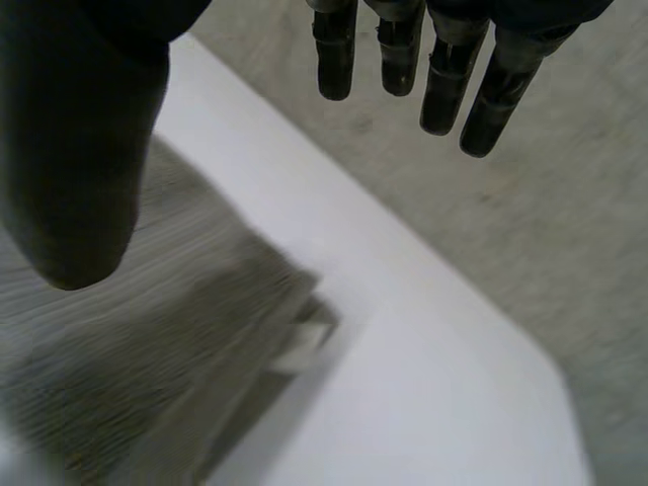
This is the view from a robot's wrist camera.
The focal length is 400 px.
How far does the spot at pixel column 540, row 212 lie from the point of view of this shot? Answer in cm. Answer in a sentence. The z-distance from the camera to the spot at pixel column 540, row 212 is 52.8 centimeters.
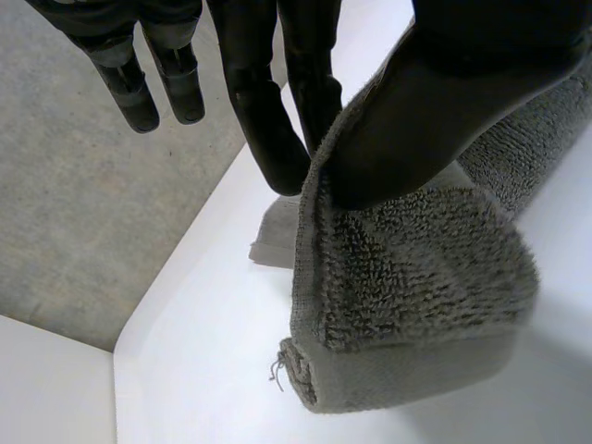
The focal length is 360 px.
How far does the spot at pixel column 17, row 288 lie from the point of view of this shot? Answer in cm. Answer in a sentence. The z-distance from the camera to the spot at pixel column 17, row 288 is 57.1 centimeters.
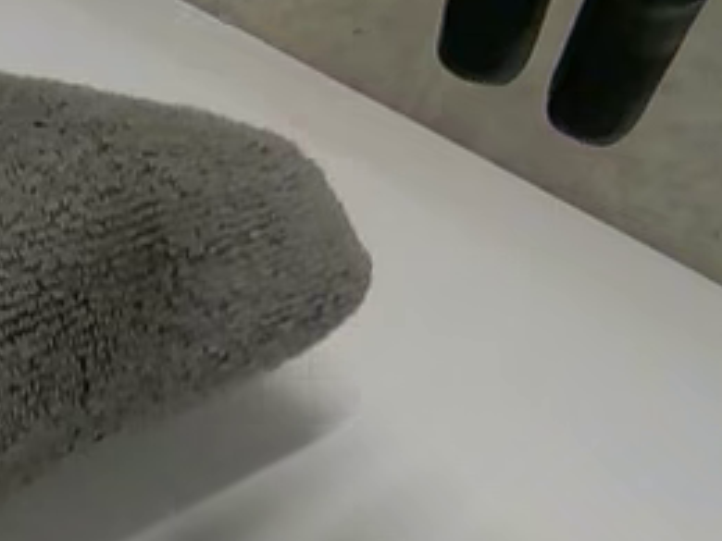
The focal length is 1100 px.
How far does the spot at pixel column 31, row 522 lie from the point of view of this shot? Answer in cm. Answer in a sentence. The z-distance from the camera to the spot at pixel column 31, row 522 is 27.5 centimeters.
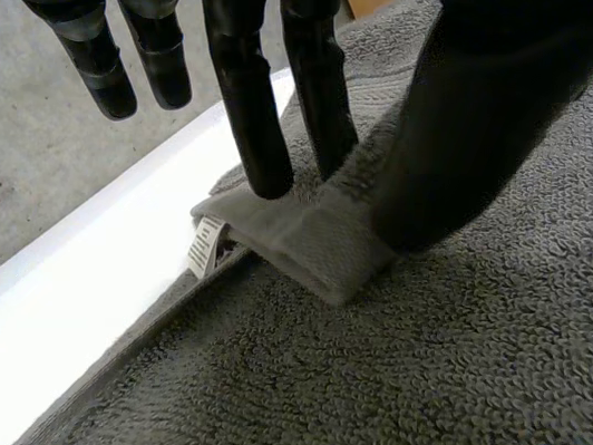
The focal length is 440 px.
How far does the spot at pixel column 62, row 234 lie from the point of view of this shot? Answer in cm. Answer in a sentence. The z-distance from the camera to the spot at pixel column 62, row 234 is 50.8 centimeters.
